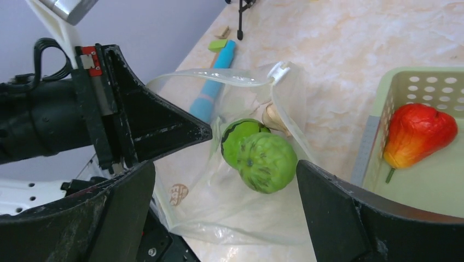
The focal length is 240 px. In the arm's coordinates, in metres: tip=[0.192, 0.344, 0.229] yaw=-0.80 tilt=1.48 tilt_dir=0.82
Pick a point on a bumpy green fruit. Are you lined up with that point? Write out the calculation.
Bumpy green fruit: at (266, 156)
Spot straight below the gripper: (310, 230)
Offset right in the image ≈ -0.011 m
Offset up in the image ≈ 0.060 m
Image right, in the arm's axes = (cos(yaw), sin(yaw)) = (cos(-0.80), sin(-0.80)) = (0.697, -0.717)
Image up, in the arm's axes = (-sin(yaw), cos(yaw)) = (0.717, 0.697)
Move = offset right × image right + offset up × image up = -0.011 × (0.697, -0.717) + 0.060 × (0.717, 0.697) = (0.035, 0.050) m
New position = tip + move = (0.192, 0.344) + (0.035, 0.050) = (0.227, 0.394) m
Length of the move = √(0.035² + 0.050²) = 0.061 m
Lined up (within 0.02 m)? 0.061 ≥ 0.02, so no
